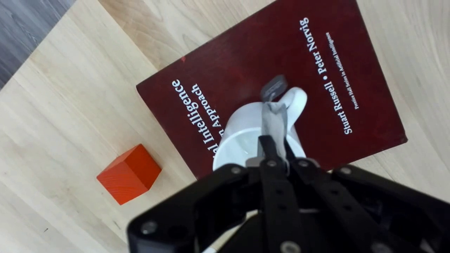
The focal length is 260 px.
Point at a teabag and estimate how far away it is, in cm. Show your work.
Pixel: (274, 127)
Endpoints: (261, 133), (286, 132)
Size in pixels = √((286 - 261)² + (133 - 132)²) = 25 px
Real size ≈ 1.8 cm
Distance = focal length × real size / size in pixels = 260 × 1.8 / 25 = 18.7 cm
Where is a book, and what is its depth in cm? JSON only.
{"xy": [300, 40], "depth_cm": 25.9}
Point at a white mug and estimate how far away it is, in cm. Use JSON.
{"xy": [246, 120], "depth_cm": 22.2}
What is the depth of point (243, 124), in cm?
21.5
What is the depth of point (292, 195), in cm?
9.6
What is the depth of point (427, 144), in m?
0.318
